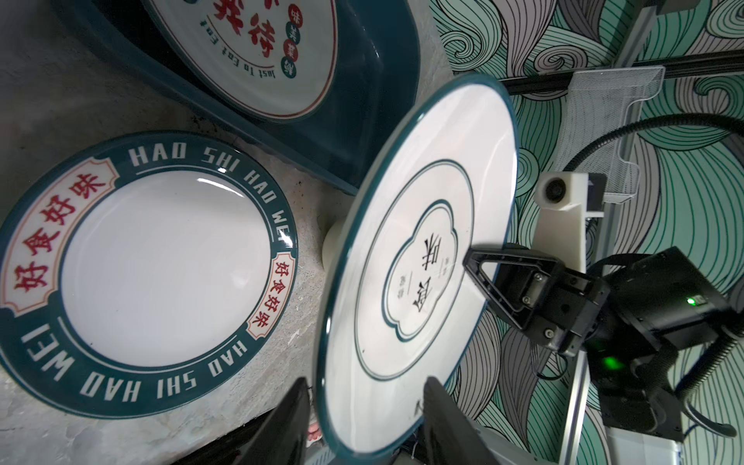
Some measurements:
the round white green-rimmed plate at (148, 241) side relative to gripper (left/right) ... left
